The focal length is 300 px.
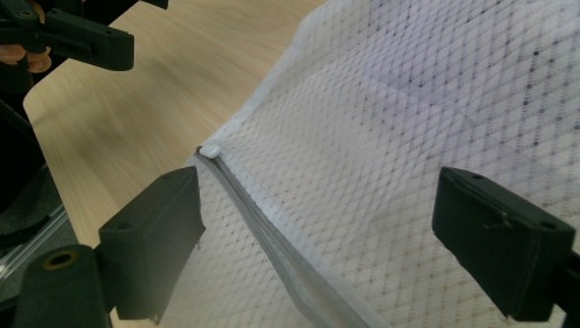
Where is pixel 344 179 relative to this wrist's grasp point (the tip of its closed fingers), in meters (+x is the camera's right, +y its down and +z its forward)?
(0.023, 0.003, 0.064)

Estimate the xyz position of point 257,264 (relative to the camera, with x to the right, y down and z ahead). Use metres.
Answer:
(-0.018, 0.058, 0.172)

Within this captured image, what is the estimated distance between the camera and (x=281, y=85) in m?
0.221

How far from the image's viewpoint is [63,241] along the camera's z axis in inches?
46.47

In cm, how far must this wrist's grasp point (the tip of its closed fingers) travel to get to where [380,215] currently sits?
6.5

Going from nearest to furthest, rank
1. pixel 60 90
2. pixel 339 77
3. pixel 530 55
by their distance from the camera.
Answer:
pixel 530 55, pixel 339 77, pixel 60 90

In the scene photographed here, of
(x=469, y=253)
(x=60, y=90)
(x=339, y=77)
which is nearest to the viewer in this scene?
(x=469, y=253)

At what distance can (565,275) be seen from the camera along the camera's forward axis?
0.198 feet

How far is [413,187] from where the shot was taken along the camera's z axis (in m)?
0.158

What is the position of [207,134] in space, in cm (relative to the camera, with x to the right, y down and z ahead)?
(-6.7, -2.4, 24.2)

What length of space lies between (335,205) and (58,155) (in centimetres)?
28.6

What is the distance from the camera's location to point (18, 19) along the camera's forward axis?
6.00 inches

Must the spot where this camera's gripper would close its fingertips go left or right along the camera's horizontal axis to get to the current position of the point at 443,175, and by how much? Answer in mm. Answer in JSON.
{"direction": "right", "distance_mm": 38}

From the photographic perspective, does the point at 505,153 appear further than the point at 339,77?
No

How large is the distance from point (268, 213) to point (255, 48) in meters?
0.163

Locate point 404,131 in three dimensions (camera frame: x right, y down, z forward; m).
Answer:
(0.067, -0.019, 0.173)

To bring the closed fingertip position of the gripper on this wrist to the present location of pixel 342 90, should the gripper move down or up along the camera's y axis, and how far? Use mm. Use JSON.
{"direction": "up", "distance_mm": 55}

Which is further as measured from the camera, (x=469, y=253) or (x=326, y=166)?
(x=326, y=166)

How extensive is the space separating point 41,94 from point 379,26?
1.309 feet

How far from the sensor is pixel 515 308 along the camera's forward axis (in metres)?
0.066

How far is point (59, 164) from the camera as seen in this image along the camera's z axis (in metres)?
0.286

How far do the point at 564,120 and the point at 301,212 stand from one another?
13.4 cm

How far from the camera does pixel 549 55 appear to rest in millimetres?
138

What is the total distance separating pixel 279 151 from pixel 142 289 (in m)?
0.148

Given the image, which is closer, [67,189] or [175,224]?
[175,224]

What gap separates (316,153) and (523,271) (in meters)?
0.136

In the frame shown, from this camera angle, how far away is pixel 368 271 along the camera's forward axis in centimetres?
14.9
